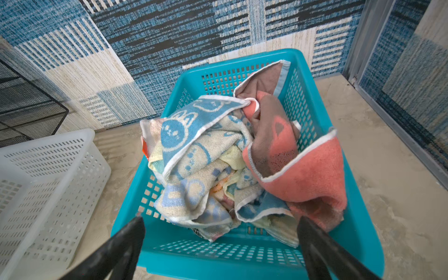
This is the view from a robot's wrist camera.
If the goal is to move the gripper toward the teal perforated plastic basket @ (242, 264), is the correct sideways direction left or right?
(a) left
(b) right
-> (b)
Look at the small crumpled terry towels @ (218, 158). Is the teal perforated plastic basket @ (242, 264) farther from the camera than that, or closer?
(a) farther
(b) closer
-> (b)
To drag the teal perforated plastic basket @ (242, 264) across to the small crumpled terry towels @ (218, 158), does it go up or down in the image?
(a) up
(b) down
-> (a)
